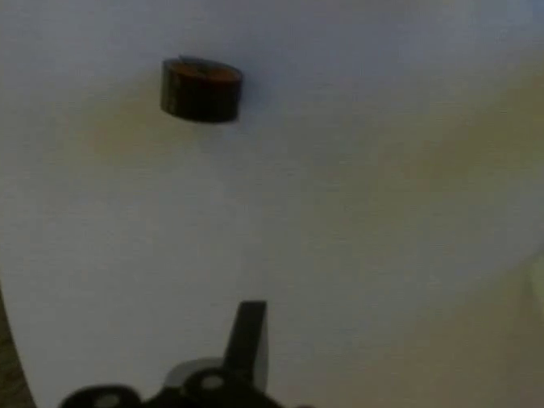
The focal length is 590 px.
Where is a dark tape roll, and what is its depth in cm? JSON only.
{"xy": [201, 98], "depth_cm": 34.8}
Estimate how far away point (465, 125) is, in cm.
37.7
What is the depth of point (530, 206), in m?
0.40
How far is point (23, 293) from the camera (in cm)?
47.9
